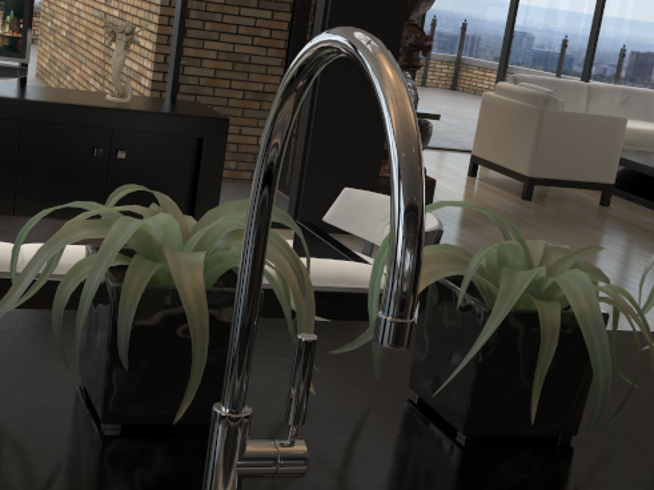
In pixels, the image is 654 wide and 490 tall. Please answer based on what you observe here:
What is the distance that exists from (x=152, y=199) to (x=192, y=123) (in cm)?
46

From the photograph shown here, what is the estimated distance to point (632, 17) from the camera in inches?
489

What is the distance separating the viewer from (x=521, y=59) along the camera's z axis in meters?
12.1

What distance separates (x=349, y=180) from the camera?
23.7 ft

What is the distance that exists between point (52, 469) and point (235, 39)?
5.99 m

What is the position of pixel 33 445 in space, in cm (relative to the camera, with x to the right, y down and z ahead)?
(-27, 18, 106)

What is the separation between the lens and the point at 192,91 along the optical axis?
6.83 m

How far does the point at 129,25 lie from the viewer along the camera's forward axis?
19.9 ft

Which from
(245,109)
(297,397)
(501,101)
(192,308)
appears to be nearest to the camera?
(297,397)

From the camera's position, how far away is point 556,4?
12047mm

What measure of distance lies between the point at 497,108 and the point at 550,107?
63 centimetres

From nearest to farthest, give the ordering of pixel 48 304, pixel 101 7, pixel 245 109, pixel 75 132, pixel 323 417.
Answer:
pixel 323 417 → pixel 48 304 → pixel 75 132 → pixel 101 7 → pixel 245 109

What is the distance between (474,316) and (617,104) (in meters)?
11.4

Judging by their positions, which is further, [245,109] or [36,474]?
[245,109]

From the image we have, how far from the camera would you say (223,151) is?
6.16m

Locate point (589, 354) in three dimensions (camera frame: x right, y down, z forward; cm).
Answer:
(28, 12, 126)

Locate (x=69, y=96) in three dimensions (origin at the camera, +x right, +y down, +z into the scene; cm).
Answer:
(-134, -77, 608)

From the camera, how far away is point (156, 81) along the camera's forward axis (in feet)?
22.1

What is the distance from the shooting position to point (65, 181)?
5984 millimetres

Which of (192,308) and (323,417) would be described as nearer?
(192,308)

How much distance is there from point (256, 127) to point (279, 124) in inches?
244

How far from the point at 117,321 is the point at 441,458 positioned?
354mm
